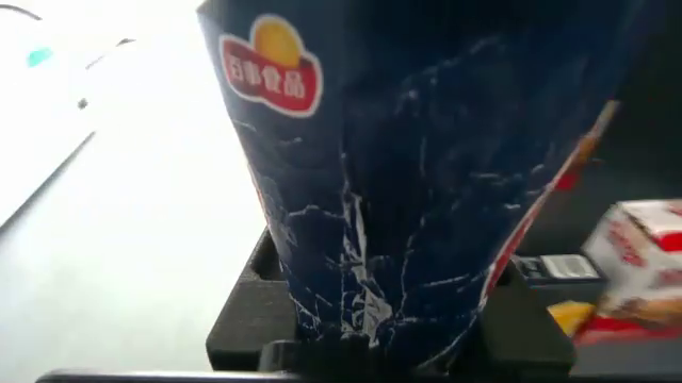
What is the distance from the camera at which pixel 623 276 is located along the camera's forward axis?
0.850ft

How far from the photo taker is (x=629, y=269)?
25.6cm

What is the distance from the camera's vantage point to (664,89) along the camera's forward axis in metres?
0.45

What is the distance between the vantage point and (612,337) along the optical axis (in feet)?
1.02

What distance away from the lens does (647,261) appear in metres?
0.25

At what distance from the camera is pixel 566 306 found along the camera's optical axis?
0.27 meters

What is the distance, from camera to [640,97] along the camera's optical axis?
0.45 meters

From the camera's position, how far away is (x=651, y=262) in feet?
0.81

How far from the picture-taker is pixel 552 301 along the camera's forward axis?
0.27m

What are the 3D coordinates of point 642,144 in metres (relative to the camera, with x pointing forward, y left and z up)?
(0.492, -0.417, 0.072)

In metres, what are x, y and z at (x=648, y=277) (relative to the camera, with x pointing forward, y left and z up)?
(0.251, -0.216, -0.056)
